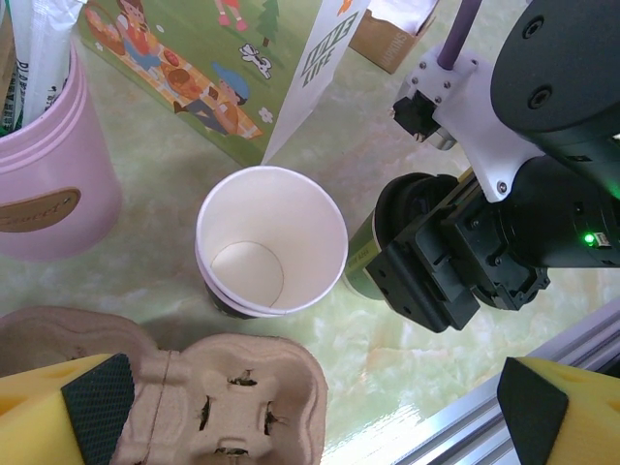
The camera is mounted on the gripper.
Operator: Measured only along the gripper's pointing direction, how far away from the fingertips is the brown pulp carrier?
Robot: 4.1 inches
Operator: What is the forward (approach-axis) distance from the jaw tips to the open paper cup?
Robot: 7.9 inches
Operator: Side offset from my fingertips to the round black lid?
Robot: right 2.2 inches
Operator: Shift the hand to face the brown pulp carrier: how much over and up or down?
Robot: left 3.0 inches and down 6.2 inches
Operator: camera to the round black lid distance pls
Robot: 10.1 inches
